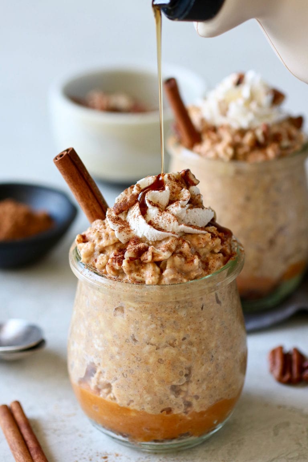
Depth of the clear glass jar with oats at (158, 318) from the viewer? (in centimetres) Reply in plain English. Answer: The camera is 43.3cm from the clear glass jar with oats at (158, 318).
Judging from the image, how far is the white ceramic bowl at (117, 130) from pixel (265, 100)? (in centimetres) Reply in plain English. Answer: Just about 17.7cm.
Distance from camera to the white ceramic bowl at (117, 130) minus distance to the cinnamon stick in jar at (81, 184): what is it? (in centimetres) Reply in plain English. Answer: The white ceramic bowl at (117, 130) is farther by 26.9cm.
